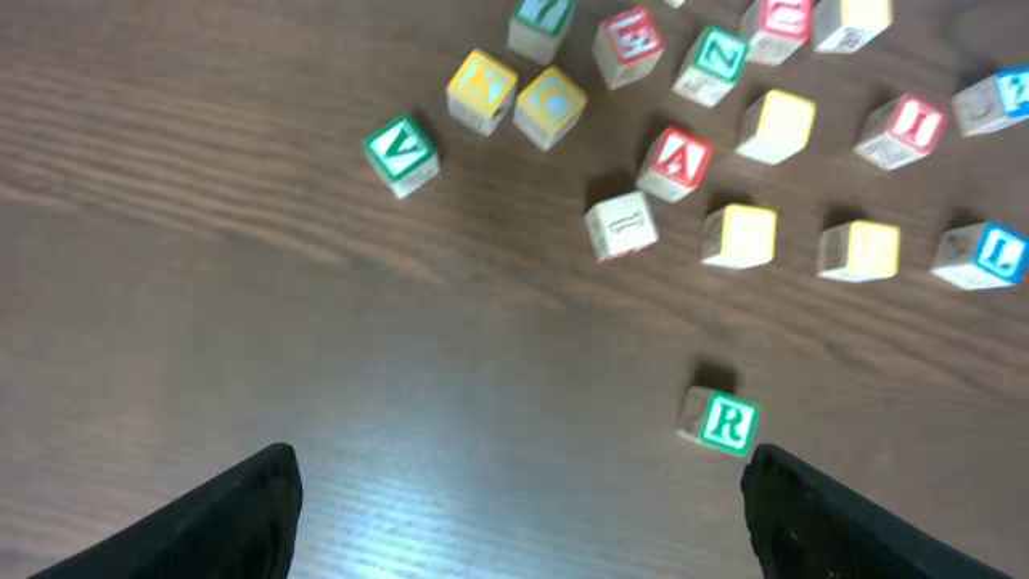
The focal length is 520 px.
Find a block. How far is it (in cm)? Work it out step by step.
Position in the image: (479, 89)
Edge pixels: (462, 121), (500, 63)
Size in the image = sqrt((500 - 462)^2 + (121 - 63)^2) = 69 px
True size ≈ 3.9 cm
Distance from the camera = focal length * true size / size in the image = 520 * 3.9 / 69 = 29.4 cm
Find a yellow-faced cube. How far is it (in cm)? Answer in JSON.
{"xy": [859, 246], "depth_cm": 30.3}
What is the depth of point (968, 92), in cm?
33.9
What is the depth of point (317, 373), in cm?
30.3
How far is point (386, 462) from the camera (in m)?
0.302
